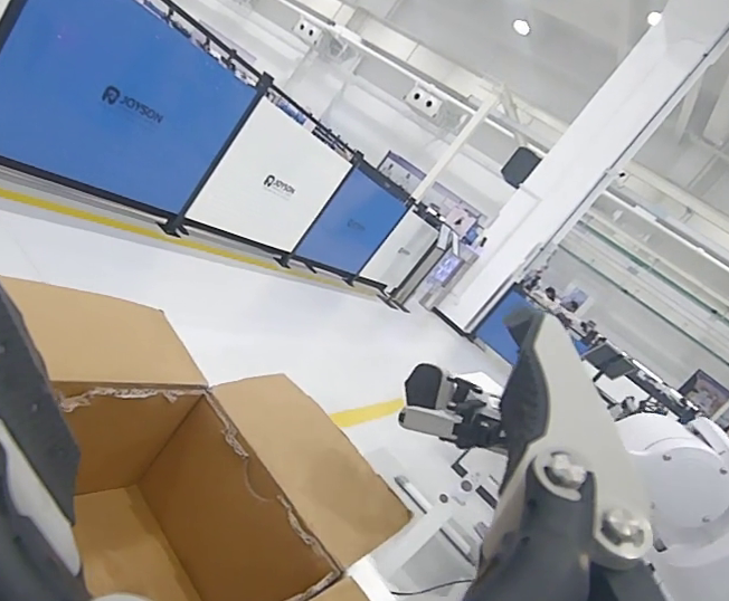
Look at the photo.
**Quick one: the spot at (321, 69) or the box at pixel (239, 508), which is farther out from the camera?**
The spot at (321, 69).

